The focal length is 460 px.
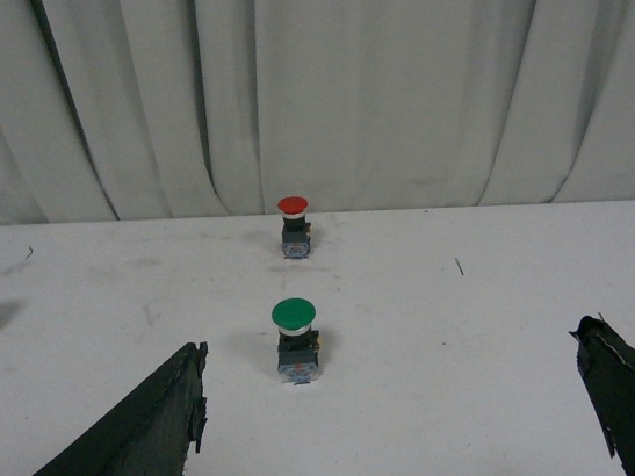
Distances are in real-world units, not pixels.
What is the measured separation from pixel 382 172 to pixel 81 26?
0.424 m

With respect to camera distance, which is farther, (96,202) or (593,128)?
(96,202)

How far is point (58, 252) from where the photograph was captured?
65.9 cm

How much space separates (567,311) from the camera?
49.8cm

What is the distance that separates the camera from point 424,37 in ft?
1.839

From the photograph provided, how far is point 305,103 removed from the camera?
2.012 ft

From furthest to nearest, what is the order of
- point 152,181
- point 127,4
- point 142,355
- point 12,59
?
point 152,181 > point 12,59 > point 127,4 > point 142,355

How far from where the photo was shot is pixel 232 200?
0.708 m

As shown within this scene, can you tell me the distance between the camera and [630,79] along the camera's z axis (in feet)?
1.901

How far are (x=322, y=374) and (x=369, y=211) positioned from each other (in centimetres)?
33.4

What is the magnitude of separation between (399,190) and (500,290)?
0.749 feet

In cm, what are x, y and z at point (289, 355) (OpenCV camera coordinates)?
(-2.4, 10.5, 41.0)

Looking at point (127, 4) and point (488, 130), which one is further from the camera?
point (488, 130)

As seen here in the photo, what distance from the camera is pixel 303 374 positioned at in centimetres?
42.2

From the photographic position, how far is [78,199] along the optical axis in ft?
2.319

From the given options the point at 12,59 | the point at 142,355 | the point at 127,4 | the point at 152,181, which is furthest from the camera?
the point at 152,181

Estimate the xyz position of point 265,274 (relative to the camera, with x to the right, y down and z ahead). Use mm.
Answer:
(-65, 46, 588)

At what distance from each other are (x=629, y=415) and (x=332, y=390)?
0.359 m

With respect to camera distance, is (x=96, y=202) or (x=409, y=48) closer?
(x=409, y=48)

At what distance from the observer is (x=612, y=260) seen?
0.576 metres

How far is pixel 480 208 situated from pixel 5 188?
0.719 metres

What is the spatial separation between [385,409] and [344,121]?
1.261ft

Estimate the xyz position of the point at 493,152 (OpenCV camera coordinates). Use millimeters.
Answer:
(253, -123, 653)
